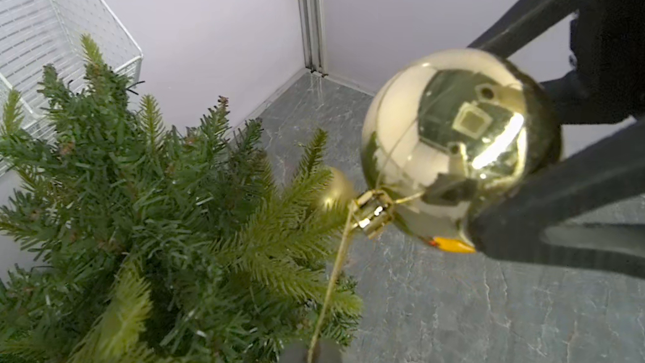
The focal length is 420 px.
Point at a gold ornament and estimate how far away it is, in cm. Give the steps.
Pixel: (461, 124)
Opposite edges: (440, 248), (479, 51)
Span in the image = √((479 - 440)² + (248 - 51)²) = 201 px
Physical span ≈ 5.1 cm
Depth = focal length × physical span / span in the image = 420 × 5.1 / 201 = 10.7 cm
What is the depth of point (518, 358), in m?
0.462
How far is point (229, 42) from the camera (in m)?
0.730
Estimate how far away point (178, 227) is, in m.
0.224
